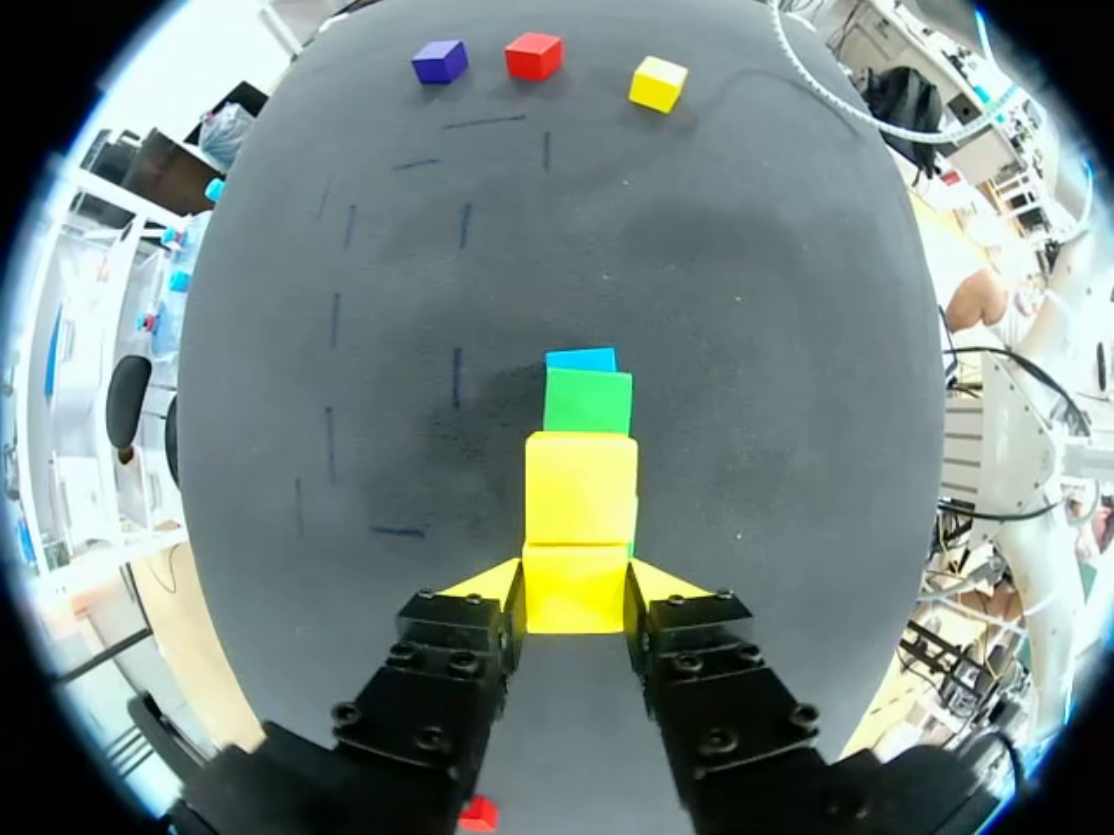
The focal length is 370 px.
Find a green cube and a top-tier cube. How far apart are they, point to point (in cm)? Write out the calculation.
Green cube: pixel (587, 400), depth ≈ 12.7 cm
Top-tier cube: pixel (575, 602), depth ≈ 10.7 cm
Gap in the image plane ≈ 6.5 cm
Depth gap = 12.7 − 10.7 = 2.0 cm
Straight-line distance = √(gap in the image plane² + depth gap²) = √(6.5² + 2.0²) = 6.8 cm
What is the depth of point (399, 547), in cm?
18.7
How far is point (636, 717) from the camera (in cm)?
19.4
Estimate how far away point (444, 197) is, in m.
0.18
